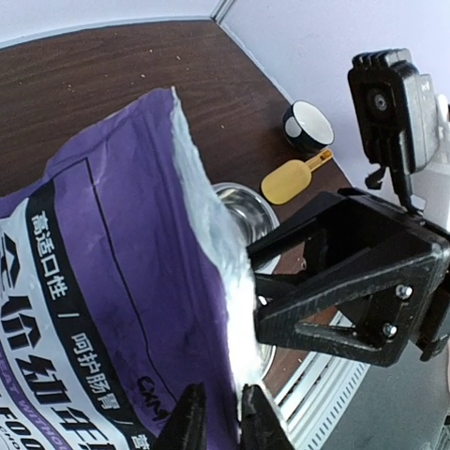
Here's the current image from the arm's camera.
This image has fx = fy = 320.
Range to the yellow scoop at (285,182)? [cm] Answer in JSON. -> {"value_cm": 53.8}
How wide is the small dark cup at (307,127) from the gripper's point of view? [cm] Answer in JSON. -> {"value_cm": 10.4}
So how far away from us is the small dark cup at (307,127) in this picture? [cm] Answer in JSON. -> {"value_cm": 58.1}
